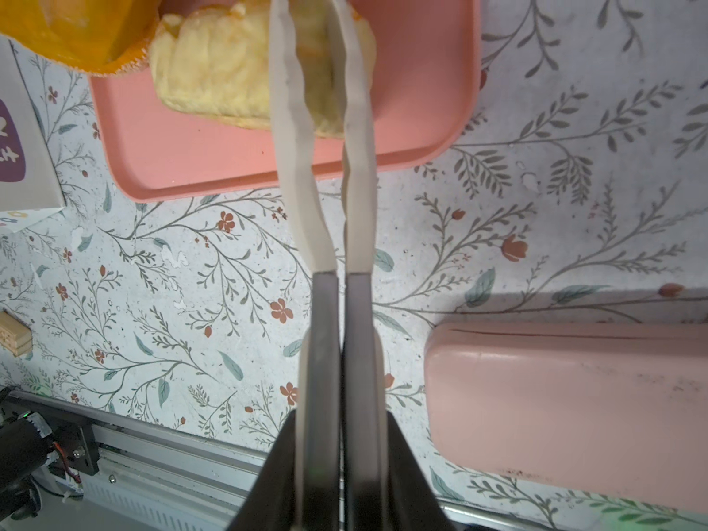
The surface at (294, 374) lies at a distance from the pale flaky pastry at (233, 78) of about 183 mm.
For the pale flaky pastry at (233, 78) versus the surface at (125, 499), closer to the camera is the pale flaky pastry at (233, 78).
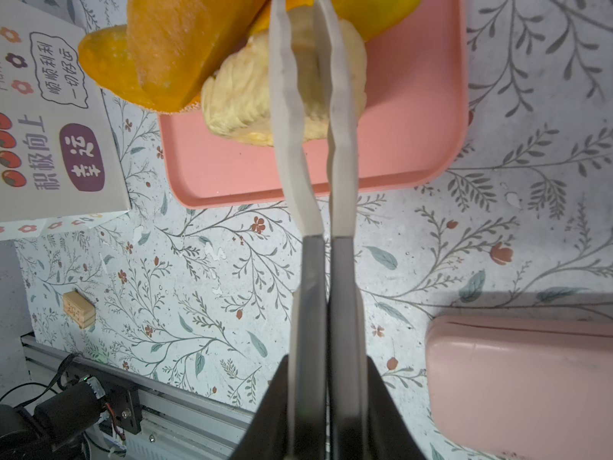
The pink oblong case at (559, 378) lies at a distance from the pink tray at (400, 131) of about 152 mm.
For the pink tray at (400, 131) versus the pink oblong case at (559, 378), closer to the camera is the pink oblong case.
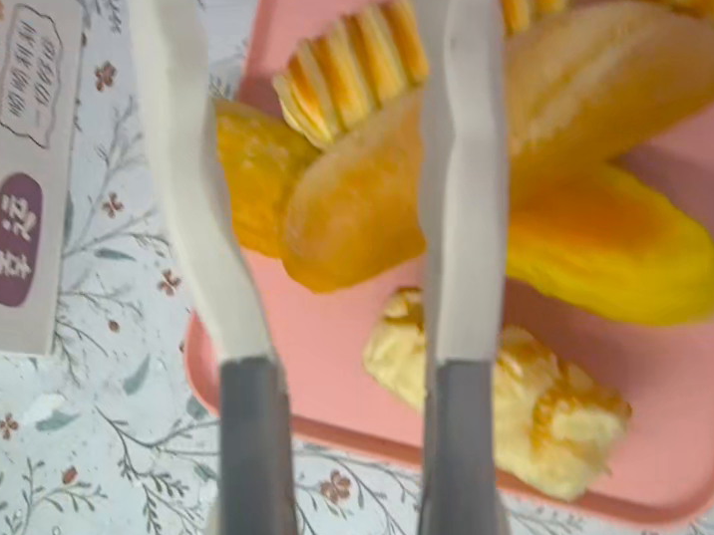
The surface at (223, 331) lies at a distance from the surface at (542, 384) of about 199 mm.
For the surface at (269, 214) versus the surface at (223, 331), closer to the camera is the surface at (223, 331).
